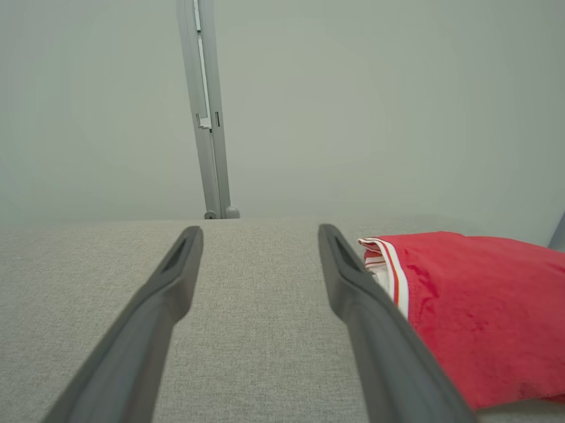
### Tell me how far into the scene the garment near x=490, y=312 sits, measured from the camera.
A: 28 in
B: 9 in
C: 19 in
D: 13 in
B

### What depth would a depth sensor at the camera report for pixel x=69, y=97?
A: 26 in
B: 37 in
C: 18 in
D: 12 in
A

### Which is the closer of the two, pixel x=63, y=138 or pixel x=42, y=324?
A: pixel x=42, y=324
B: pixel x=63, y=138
A

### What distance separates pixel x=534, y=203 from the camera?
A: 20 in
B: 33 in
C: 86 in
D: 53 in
B

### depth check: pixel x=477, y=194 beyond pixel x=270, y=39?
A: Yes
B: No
A

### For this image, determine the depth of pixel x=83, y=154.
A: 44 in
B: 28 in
B

